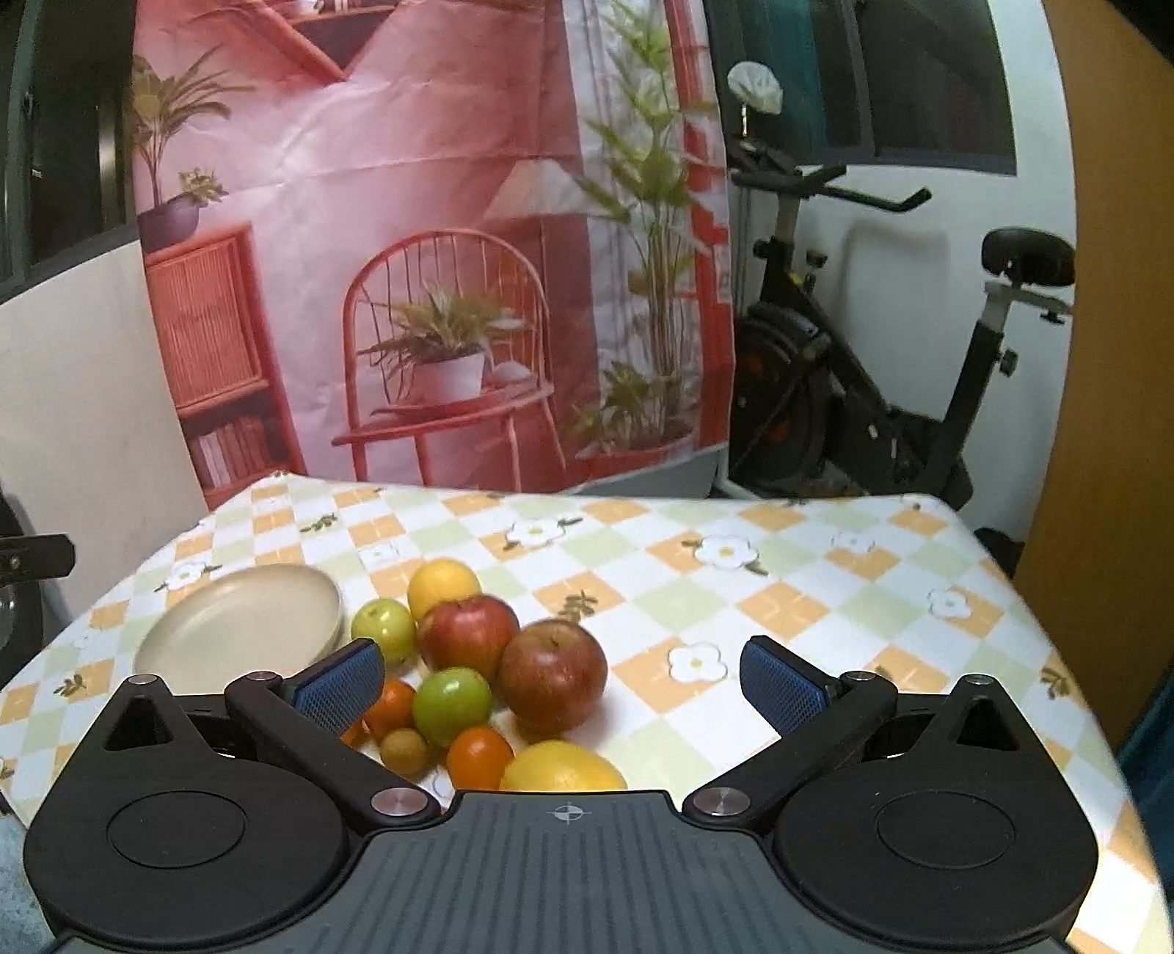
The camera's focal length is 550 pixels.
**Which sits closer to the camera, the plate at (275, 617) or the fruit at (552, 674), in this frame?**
The fruit is nearer.

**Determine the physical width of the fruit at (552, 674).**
Somewhere near 59 millimeters.

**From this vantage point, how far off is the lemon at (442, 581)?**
Close to 372 millimeters.

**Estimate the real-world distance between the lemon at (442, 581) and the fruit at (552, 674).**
The distance is about 125 millimeters.

